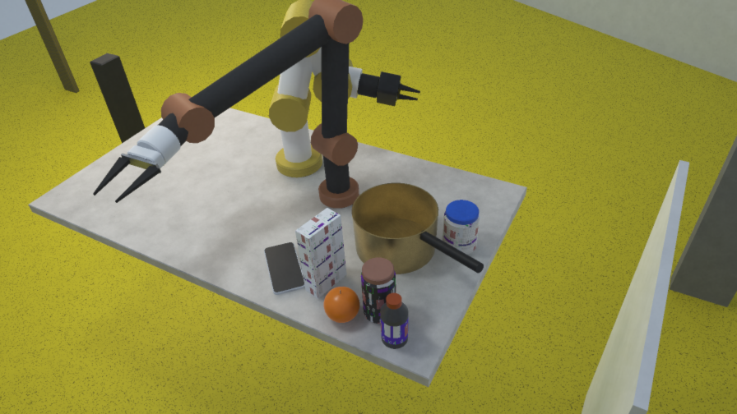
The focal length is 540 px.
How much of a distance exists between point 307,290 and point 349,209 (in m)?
0.294

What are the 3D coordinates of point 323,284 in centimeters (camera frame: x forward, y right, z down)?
(120.0, -9.9, 17.1)

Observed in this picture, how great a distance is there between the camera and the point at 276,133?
174.1cm

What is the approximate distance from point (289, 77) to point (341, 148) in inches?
9.29

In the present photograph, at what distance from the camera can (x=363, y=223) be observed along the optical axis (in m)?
1.357

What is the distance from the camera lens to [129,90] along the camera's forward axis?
218.3 centimetres

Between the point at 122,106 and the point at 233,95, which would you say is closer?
the point at 233,95

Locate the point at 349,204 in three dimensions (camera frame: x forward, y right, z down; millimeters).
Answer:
(1441, -51, -5)

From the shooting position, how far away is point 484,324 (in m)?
2.136

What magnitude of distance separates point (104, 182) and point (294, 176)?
0.575 meters

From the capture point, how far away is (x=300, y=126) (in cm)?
145.5

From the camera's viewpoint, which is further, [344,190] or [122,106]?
[122,106]

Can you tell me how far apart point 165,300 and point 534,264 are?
1.586 meters

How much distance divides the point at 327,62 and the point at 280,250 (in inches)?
18.00

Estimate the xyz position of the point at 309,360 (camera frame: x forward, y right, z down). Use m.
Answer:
(2.043, -0.221, 0.576)

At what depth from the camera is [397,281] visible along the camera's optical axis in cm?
123.8

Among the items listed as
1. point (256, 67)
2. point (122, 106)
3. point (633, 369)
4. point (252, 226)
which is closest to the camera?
point (633, 369)

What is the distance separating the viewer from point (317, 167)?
1.566 meters

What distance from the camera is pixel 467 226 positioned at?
1228 millimetres

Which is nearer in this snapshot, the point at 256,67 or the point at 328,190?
the point at 256,67

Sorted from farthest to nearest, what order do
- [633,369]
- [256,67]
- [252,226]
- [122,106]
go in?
[122,106] > [252,226] > [256,67] > [633,369]

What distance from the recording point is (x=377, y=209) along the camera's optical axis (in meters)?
1.366

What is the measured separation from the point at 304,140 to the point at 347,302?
1.877 ft
